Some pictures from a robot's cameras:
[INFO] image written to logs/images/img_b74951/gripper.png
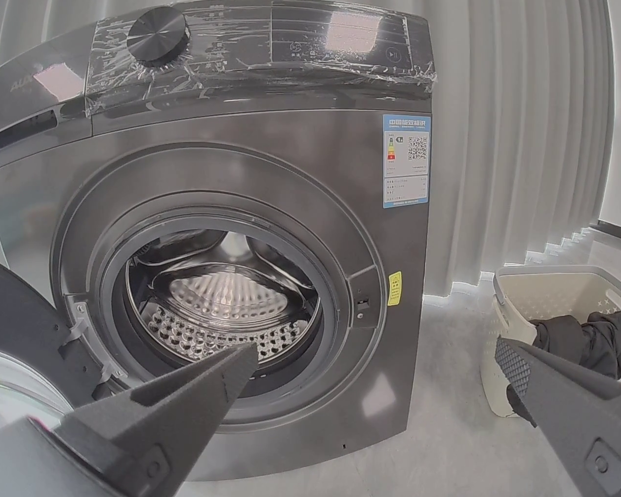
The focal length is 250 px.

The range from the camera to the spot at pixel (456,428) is 51.3 cm.
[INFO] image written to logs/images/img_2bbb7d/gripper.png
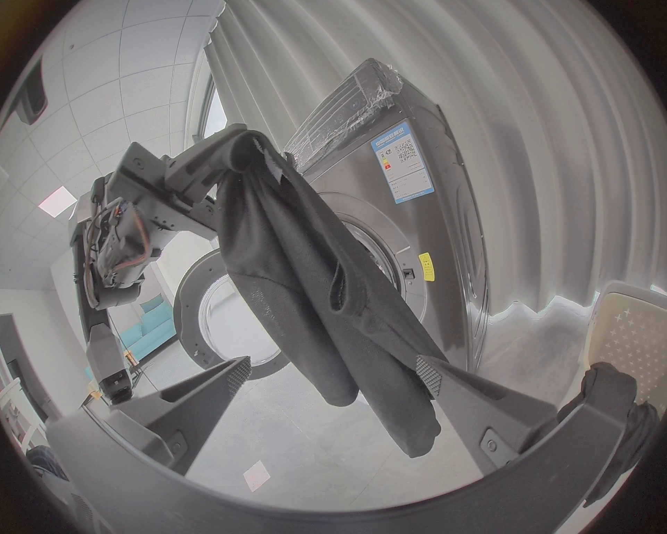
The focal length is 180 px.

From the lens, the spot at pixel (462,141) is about 41.3 cm away.
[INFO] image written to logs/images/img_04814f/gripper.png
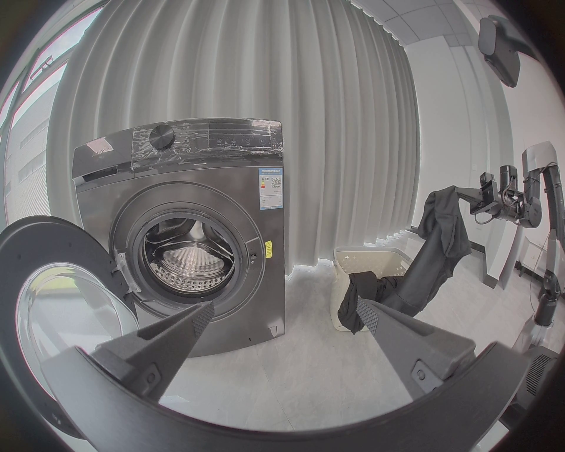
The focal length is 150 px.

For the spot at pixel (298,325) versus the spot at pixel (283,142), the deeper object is the spot at pixel (298,325).
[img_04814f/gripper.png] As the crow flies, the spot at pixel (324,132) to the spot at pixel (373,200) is 84.8 cm.
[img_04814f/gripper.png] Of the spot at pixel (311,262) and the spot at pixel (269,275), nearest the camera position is the spot at pixel (269,275).
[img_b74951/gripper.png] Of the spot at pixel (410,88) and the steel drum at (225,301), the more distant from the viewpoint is the steel drum at (225,301).
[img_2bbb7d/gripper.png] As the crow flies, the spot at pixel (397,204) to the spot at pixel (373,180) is 5.7 cm.
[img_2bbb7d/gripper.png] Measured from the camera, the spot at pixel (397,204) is 27.8 cm away.
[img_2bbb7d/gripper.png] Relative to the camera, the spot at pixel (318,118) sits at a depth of 28.5 cm.
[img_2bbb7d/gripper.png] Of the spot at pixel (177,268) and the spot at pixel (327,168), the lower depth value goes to the spot at pixel (327,168).
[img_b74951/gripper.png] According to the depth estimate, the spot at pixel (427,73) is 21.9 cm from the camera.
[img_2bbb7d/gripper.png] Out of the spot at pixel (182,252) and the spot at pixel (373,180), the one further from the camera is the spot at pixel (182,252).
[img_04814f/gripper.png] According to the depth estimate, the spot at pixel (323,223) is 112.9 cm from the camera.
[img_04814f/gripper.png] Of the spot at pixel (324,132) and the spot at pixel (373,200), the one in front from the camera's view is the spot at pixel (324,132).
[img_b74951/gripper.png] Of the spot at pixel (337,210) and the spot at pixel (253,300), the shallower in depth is the spot at pixel (337,210).
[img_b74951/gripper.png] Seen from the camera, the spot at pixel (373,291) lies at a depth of 33.9 cm.
